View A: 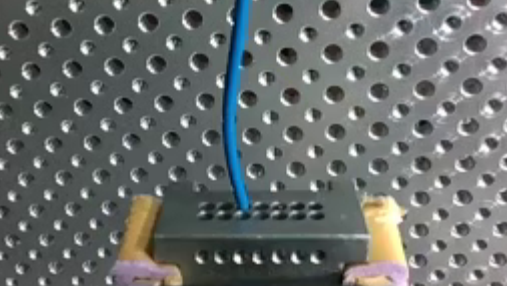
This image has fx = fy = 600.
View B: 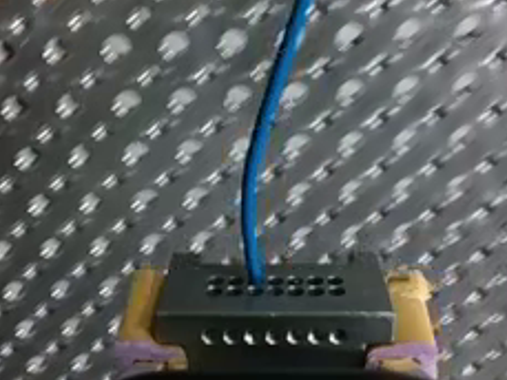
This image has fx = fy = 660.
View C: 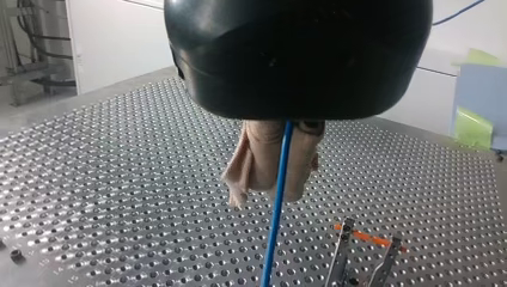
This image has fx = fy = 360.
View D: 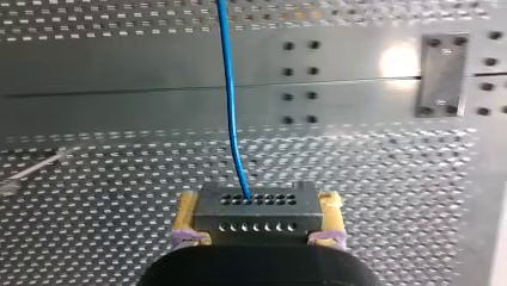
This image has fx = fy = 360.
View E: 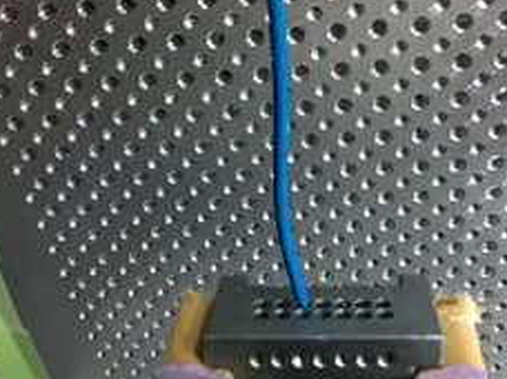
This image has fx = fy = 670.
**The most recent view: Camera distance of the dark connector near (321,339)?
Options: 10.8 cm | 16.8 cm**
10.8 cm

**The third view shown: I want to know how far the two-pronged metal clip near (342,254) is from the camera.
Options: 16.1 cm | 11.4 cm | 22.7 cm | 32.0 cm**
22.7 cm

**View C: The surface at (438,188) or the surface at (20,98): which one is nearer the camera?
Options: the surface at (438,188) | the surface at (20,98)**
the surface at (438,188)

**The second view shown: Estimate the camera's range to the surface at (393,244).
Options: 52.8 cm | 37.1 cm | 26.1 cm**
26.1 cm

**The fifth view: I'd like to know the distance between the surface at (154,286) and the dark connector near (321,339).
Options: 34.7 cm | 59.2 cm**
34.7 cm

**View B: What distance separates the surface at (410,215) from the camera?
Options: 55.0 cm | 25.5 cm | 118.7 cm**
25.5 cm

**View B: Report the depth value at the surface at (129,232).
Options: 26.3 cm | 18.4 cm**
26.3 cm

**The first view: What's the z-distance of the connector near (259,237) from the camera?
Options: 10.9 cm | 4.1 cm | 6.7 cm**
10.9 cm

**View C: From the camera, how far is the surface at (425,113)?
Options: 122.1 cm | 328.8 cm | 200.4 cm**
122.1 cm

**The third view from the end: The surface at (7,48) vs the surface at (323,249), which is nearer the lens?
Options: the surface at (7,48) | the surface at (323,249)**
the surface at (323,249)

